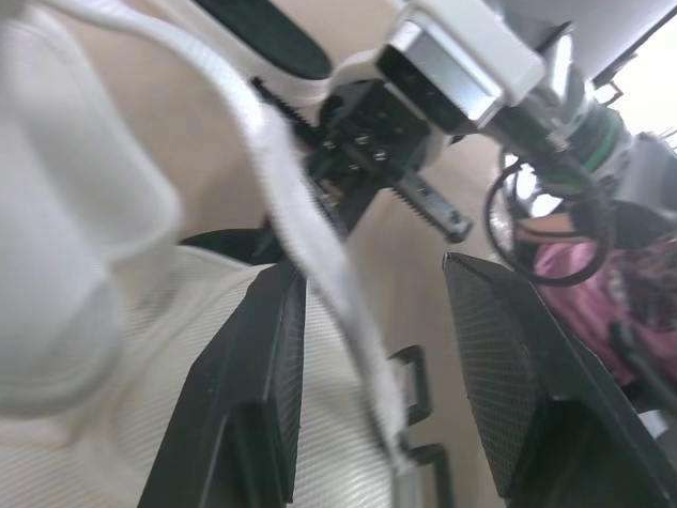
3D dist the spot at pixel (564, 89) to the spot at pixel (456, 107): 13.7cm
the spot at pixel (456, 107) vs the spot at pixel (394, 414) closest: the spot at pixel (394, 414)
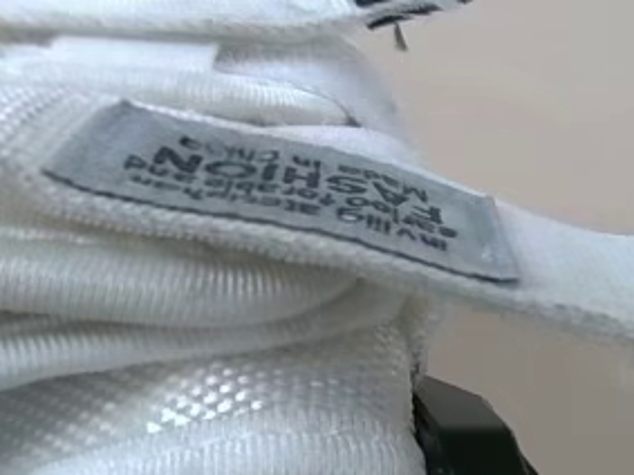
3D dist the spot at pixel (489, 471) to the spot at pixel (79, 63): 6.1cm
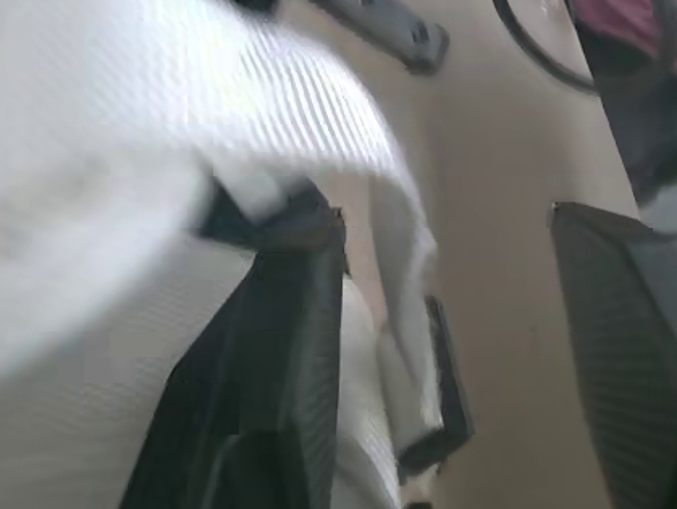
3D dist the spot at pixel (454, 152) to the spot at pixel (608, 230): 17.2cm
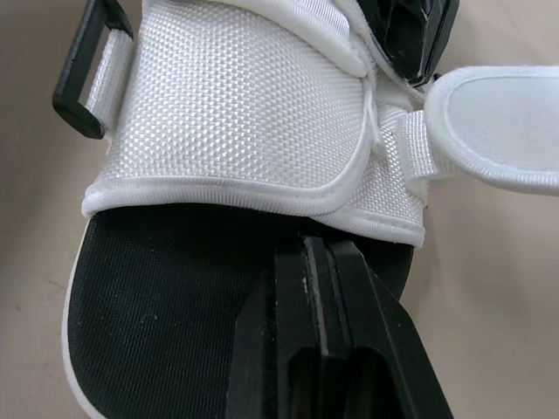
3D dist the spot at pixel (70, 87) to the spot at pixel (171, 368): 6.7cm
